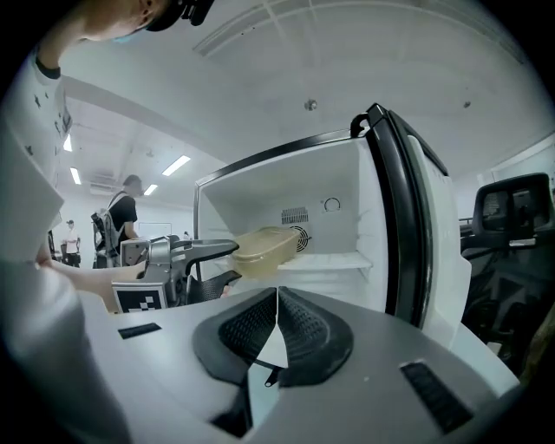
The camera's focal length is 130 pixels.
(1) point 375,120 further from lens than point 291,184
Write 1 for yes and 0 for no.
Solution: 0
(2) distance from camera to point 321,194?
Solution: 368 millimetres
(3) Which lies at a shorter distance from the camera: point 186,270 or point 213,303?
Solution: Point 213,303
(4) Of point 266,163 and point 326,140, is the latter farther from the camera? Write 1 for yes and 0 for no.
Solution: 0
